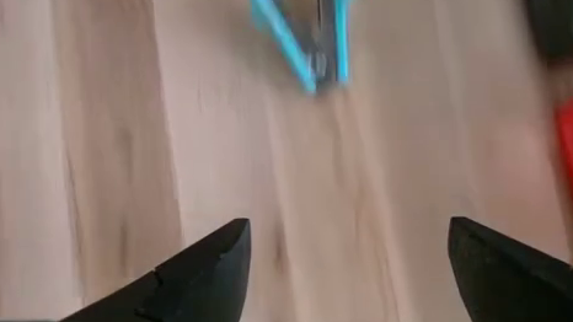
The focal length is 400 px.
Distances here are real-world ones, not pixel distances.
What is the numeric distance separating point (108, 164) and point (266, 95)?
0.245 feet

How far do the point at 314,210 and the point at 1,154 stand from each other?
13.5 cm

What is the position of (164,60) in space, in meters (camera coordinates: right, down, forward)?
(-0.055, -0.045, 0.185)

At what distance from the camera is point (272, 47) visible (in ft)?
0.617

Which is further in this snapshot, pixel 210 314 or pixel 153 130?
pixel 153 130

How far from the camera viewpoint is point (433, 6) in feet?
0.637

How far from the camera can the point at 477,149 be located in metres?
0.185

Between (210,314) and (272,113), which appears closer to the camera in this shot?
(210,314)

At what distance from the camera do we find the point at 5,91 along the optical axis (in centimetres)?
18.0

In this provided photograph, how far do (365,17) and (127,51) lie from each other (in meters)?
0.112

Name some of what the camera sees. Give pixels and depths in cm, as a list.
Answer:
- teal staple remover [327, 21]: 17.8 cm

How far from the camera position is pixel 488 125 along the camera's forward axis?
187mm

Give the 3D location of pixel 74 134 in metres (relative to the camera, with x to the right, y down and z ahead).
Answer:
(-0.091, -0.011, 0.179)

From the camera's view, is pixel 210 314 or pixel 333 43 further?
pixel 333 43

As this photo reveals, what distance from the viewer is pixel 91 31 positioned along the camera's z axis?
185 mm

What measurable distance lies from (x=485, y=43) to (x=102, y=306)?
7.83 inches

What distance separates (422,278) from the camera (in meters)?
0.176

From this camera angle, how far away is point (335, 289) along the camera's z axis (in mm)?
175
